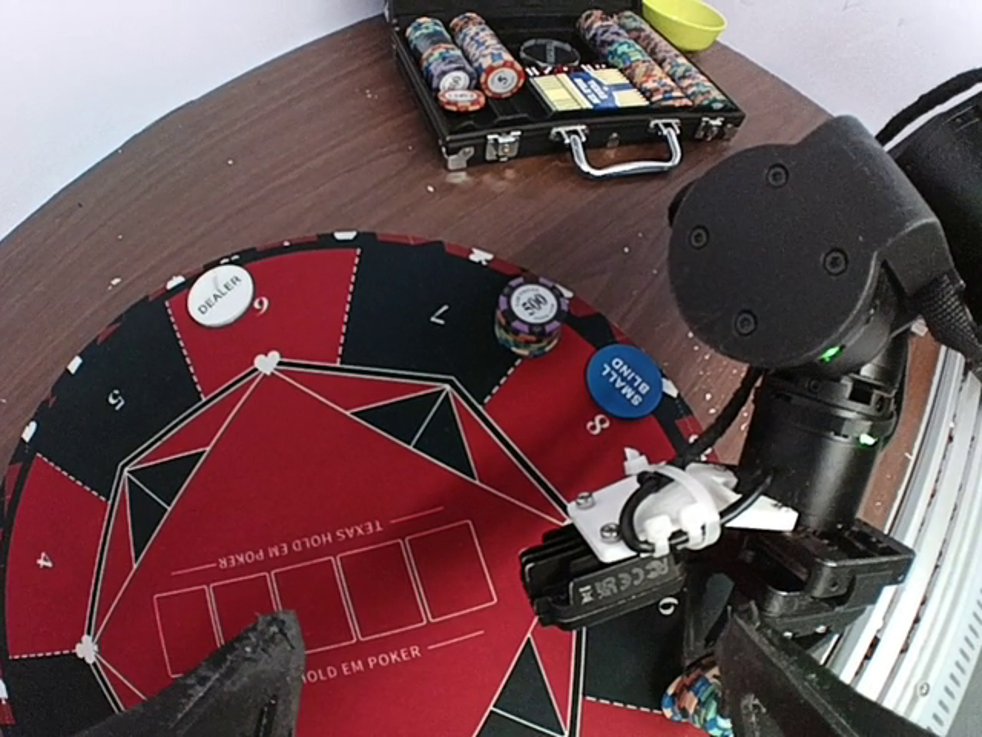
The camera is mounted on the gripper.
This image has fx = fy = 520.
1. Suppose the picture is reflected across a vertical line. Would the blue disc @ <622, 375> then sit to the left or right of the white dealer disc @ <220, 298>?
Left
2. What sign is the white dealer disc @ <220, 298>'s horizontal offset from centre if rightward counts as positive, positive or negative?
Negative
